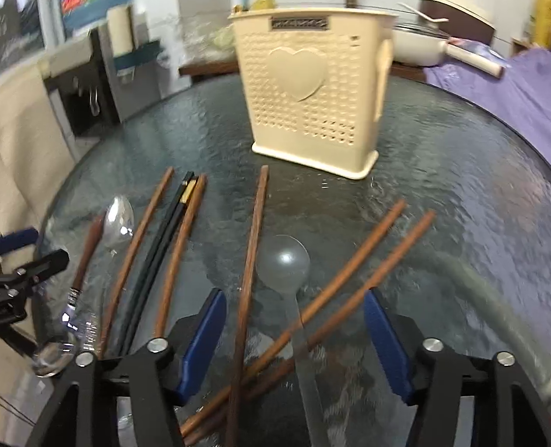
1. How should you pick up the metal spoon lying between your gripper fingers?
Gently, by its handle
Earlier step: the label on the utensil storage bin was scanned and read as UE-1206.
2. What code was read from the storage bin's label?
The code read from the label was UE-1206.
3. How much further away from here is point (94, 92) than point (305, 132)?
18 inches.
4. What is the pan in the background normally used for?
Cooking food
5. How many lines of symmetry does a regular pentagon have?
A regular pentagon has five lines of symmetry.
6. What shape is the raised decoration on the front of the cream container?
A heart
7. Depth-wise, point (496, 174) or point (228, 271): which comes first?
Point (228, 271).
